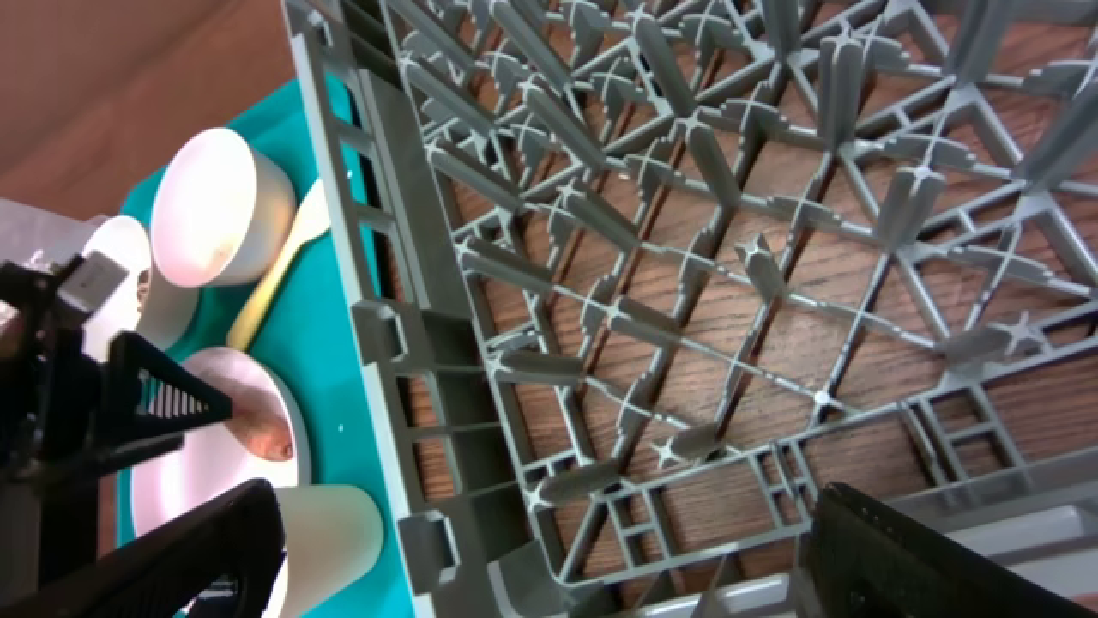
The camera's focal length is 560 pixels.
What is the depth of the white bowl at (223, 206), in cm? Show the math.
Real size ~ 10.9 cm
Edge pixels: (185, 285), (253, 150)
Apparent size = sqrt((253 - 185)**2 + (285 - 150)**2) = 151 px
Depth = focal length * real size / apparent size = 560 * 10.9 / 151 = 40.4 cm
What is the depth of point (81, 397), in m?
0.28
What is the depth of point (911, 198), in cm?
17.2
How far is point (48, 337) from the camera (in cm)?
29.1
